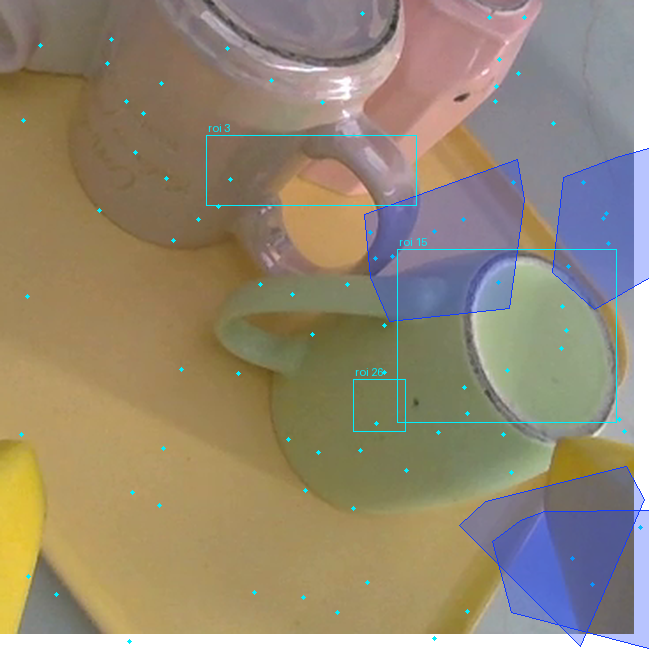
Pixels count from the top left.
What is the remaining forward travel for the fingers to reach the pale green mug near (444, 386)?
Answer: 9.0 cm
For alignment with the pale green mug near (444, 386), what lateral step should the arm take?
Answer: 4.4 cm to the right
